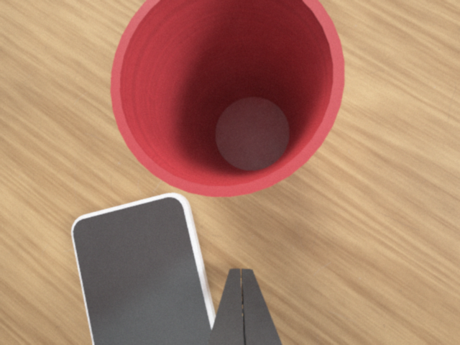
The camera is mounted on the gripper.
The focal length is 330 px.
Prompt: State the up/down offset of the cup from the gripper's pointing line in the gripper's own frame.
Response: Up: 9.3 cm.

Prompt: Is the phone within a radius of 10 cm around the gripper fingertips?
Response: Yes.

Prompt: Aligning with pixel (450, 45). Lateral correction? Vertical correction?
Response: Right: 10.8 cm, up: 11.4 cm.

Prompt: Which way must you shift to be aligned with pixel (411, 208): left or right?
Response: Right.

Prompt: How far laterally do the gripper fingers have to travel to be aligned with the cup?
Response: Left: 0.8 cm.

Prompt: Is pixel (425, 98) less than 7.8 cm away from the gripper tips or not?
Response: No.

